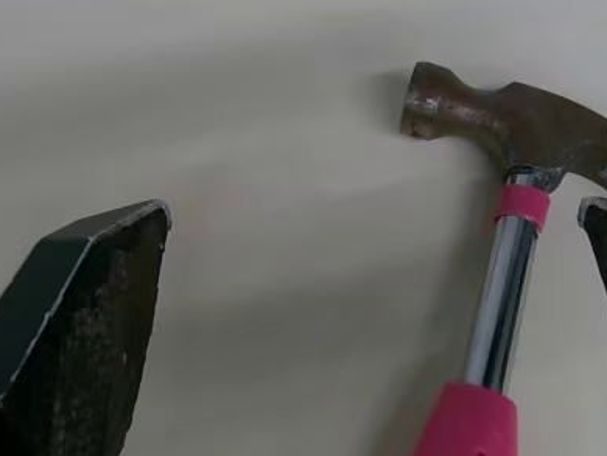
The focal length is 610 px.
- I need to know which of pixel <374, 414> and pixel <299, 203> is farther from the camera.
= pixel <299, 203>
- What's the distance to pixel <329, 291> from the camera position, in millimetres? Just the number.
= 137
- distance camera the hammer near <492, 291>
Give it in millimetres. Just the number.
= 132
